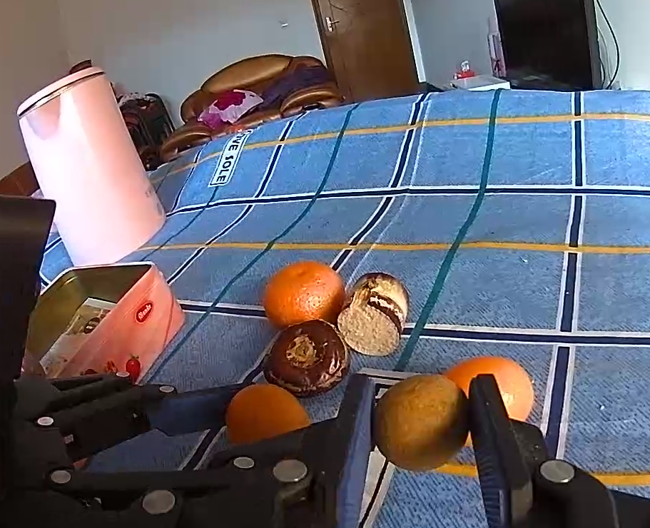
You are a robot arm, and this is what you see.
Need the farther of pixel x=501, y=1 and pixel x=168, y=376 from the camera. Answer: pixel x=501, y=1
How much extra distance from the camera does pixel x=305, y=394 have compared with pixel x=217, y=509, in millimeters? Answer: 136
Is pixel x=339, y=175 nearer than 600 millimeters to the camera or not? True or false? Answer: true
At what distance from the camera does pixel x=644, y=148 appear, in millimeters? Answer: 276
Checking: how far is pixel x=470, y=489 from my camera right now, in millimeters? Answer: 143
